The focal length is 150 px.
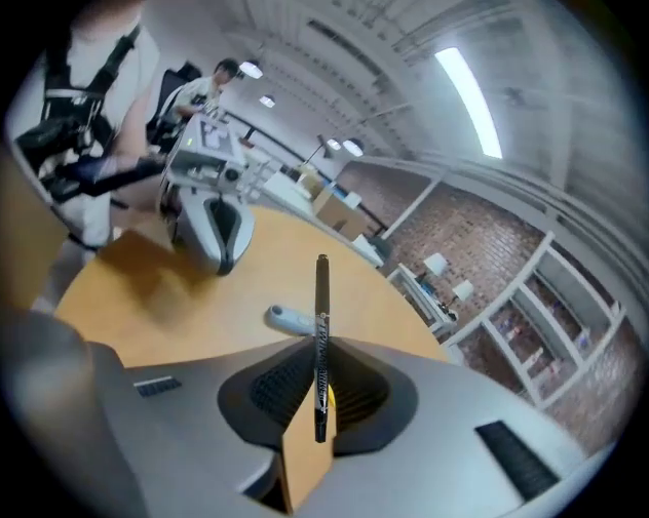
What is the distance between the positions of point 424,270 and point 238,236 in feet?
8.103

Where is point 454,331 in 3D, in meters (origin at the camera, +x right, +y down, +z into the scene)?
(1.537, 0.866, 1.413)

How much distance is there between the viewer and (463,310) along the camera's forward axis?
4.662 feet

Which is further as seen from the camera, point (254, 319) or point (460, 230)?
point (460, 230)

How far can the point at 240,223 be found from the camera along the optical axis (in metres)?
0.163

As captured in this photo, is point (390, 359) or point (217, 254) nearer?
point (390, 359)

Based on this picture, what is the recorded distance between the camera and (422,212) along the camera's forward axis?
2.444m

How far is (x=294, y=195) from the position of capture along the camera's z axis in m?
0.762

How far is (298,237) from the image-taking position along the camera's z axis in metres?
0.457

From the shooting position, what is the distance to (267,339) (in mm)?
179

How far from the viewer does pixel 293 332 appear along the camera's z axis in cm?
20.9

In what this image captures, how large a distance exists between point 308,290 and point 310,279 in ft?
0.127

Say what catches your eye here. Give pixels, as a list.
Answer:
- thin black pen (321,334)

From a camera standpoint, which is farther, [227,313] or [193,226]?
[227,313]

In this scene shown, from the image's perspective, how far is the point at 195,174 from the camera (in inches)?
5.12

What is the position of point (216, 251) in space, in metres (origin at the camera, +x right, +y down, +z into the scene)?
(-0.096, -0.006, 0.121)

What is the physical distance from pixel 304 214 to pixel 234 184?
1.607 ft

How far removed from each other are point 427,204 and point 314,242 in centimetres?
283.7
